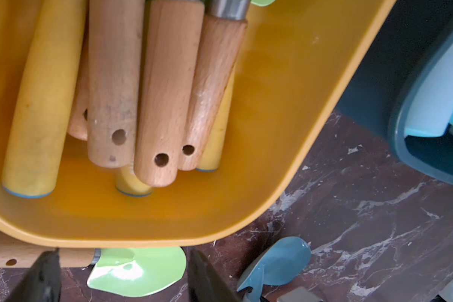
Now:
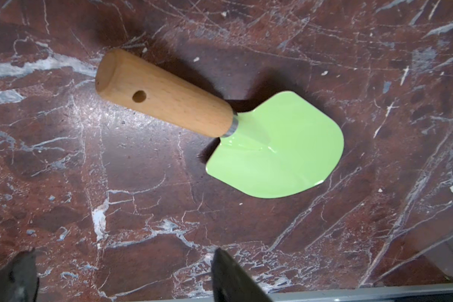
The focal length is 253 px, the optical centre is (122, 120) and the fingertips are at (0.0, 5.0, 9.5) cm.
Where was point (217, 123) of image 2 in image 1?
[79, 263]
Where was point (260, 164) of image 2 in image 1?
[130, 269]
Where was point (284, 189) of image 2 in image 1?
[152, 286]
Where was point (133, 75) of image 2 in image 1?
[5, 251]
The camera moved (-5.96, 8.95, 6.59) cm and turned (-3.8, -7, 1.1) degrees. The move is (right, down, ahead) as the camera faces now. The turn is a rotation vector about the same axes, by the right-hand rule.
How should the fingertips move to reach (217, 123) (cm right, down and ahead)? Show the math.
Same point in image 1: (79, 263)
Lens distortion: small, but non-square pixels can throw off triangulation
Depth by eye ≈ 14.0 cm
Right of the camera = (x - centre x) · depth / focal length = (217 - 122) · 14.0 / 253 = 5.3 cm
Down from the camera = (y - centre y) · depth / focal length = (123 - 120) · 14.0 / 253 = 0.2 cm
Offset = (right, down, depth) - fingertips = (5.3, 0.2, 14.0) - (0.0, 5.0, 9.5) = (5.3, -4.8, 4.5) cm
Between the fingers? no
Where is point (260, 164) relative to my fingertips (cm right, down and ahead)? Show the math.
Same point in image 1: (130, 269)
Lens distortion: small
With the camera's turn undone = (130, 269) rotated by (3.8, 7, -1.1) degrees = (163, 248)
Parallax in x = 163 - 260 = -97 px
Pixels from centre = 163 - 122 = 41 px
Depth = (focal length · move right - pixels from centre · move ahead) / parallax = (253 · (-5.96) - 41 · 6.59) / (-97) = (-1507.88 - 270.19) / (-97) = -1778.07 / (-97) = 18.3 cm
Right of the camera ≈ 9.9 cm
Down from the camera ≈ 3.0 cm
Offset = (right, down, depth) - fingertips = (9.9, 3.0, 18.3) - (0.0, 5.0, 9.5) = (9.9, -2.0, 8.8) cm
Between the fingers? no
